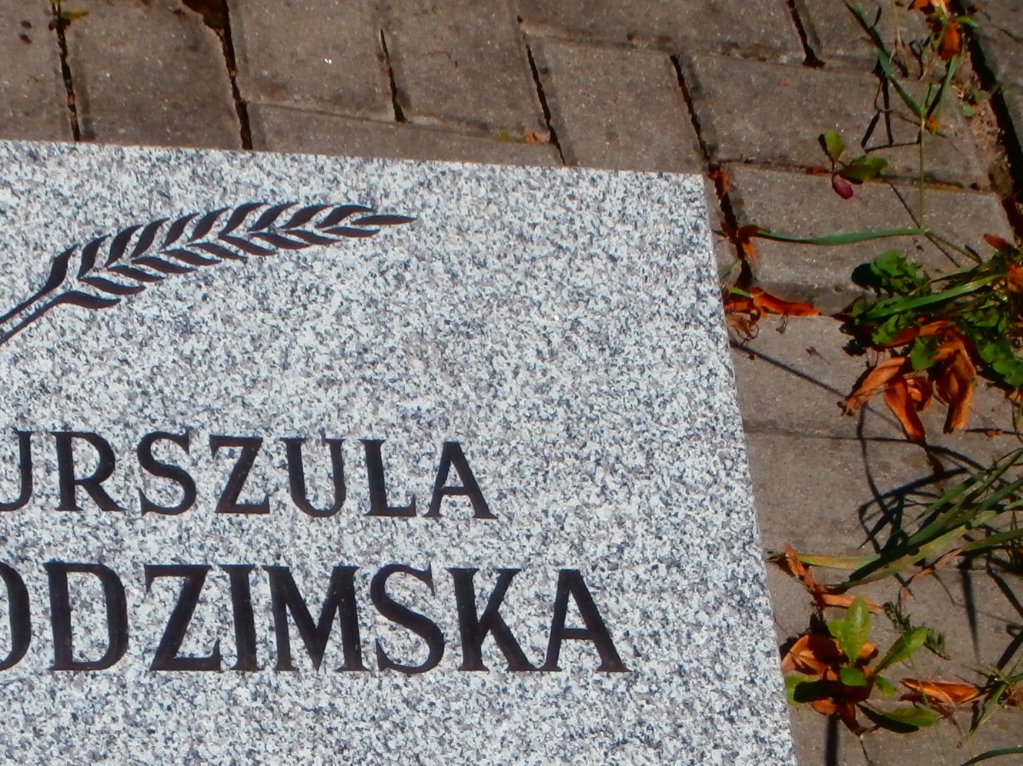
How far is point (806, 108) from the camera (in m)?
2.03
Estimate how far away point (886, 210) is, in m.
1.98
